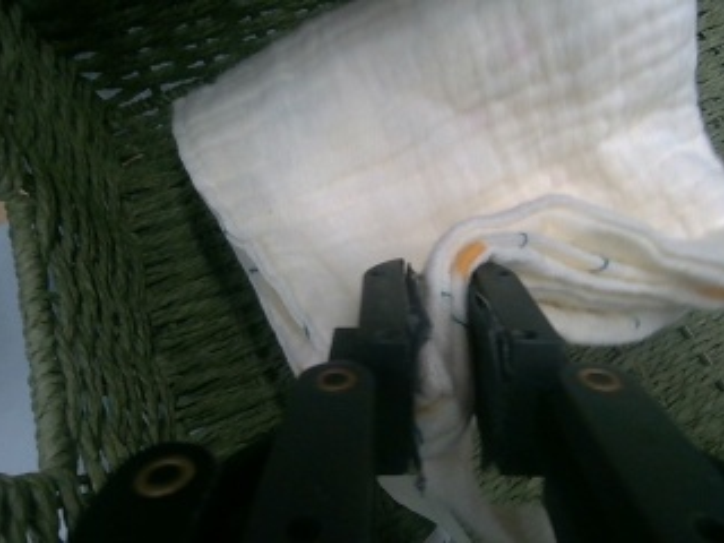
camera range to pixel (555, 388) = 2.7in
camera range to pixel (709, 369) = 6.7in
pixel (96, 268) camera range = 6.7in
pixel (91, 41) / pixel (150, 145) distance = 1.8in
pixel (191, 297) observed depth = 7.9in
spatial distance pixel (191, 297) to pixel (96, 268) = 1.5in
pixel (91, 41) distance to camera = 8.2in
